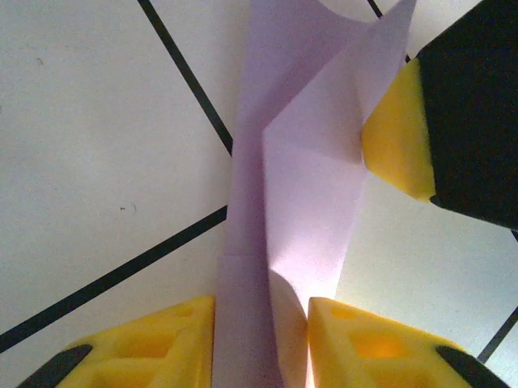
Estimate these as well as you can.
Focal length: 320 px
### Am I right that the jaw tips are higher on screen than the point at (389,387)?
Yes.

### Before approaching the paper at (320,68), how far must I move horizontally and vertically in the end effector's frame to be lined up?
Go 2.4 centimeters to the right and 6.1 centimeters up.

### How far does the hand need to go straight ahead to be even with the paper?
Estimated 7.1 centimeters.

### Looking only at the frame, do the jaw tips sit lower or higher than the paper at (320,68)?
The jaw tips are lower in the frame.

